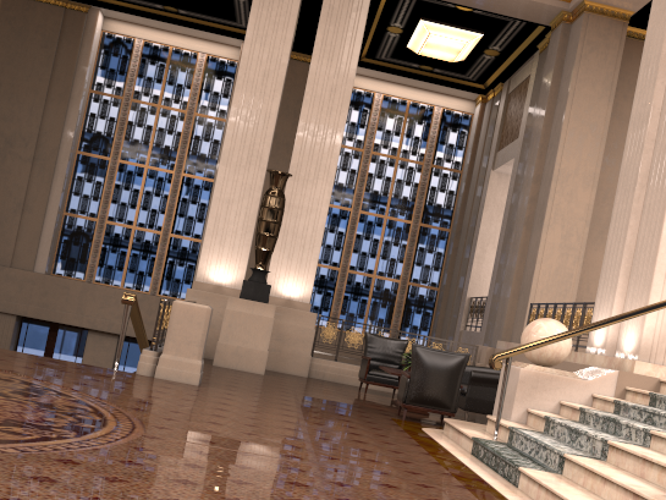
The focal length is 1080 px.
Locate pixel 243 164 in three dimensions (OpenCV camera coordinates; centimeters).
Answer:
(-133, -128, 1643)

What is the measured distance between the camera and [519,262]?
16.6m

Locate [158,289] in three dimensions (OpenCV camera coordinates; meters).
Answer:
(-3.74, 0.86, 23.53)

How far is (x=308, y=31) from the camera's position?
21.3 m

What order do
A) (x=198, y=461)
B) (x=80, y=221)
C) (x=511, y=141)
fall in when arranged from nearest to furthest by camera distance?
(x=198, y=461) → (x=511, y=141) → (x=80, y=221)

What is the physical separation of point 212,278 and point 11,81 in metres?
9.08

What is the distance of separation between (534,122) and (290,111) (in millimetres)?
7270

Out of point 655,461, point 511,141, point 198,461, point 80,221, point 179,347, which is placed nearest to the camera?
point 198,461

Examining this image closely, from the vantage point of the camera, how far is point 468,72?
22.4 m

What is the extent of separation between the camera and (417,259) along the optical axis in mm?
23894

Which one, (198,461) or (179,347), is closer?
(198,461)

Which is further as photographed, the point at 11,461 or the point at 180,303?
the point at 180,303

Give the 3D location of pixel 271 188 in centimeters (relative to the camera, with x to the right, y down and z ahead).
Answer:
(-83, -84, 1508)

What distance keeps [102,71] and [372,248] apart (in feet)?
22.7

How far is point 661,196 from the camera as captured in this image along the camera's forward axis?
34.0 ft

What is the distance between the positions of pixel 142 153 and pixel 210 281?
320 inches

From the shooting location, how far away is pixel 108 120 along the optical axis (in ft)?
77.7

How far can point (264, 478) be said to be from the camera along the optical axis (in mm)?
5827

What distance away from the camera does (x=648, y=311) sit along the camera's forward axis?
30.9 ft

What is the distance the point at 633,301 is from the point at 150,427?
18.0ft

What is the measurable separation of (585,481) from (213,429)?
2591 mm

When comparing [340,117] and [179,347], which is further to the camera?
[340,117]

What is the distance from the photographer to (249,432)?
7.83 m
